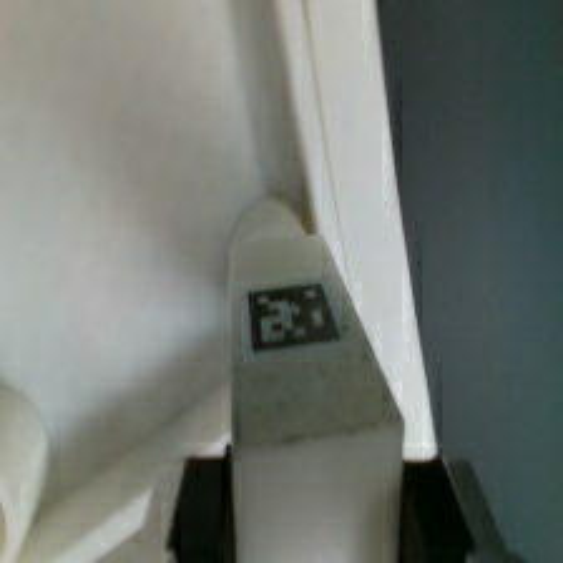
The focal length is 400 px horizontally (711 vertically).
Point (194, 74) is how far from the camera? about 14.9 centimetres
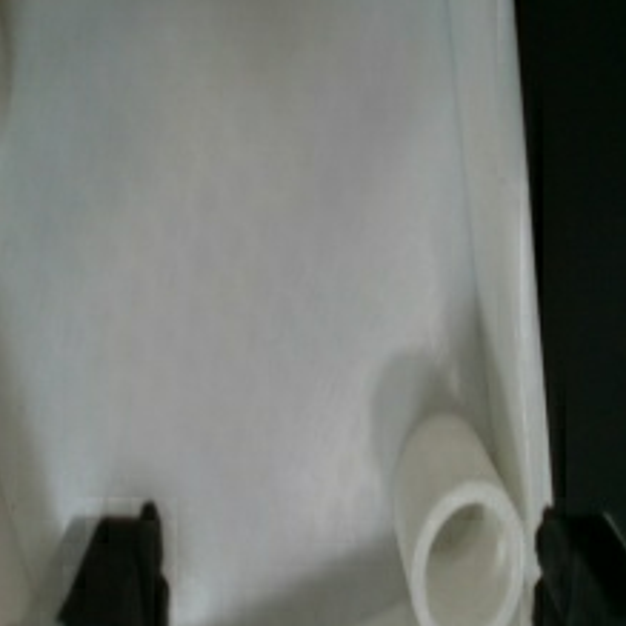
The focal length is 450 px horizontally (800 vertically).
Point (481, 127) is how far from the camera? about 12.8 centimetres
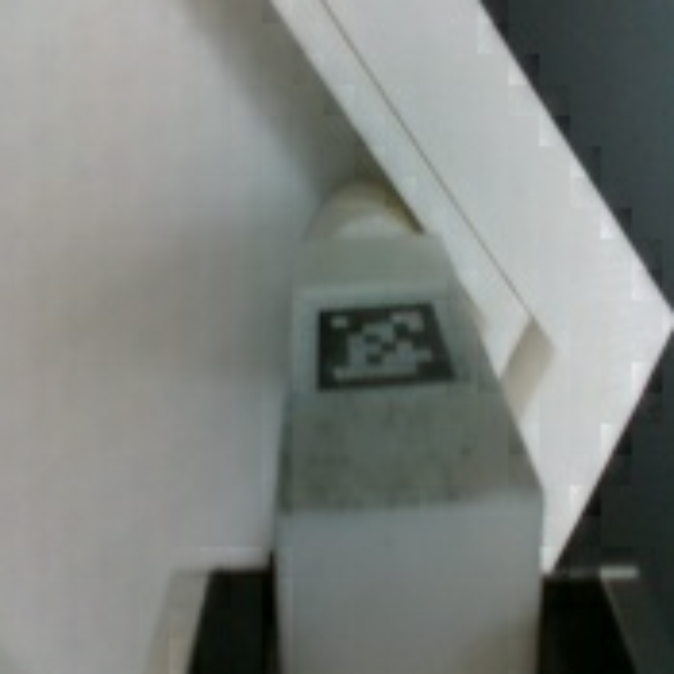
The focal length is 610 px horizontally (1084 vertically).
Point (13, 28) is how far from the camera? about 14.8 centimetres
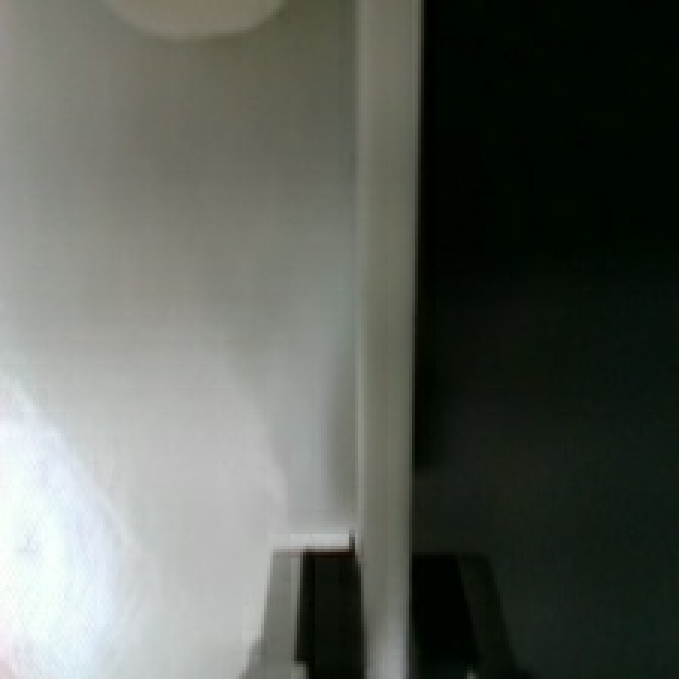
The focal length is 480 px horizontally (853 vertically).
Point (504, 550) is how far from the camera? about 11.8 centimetres
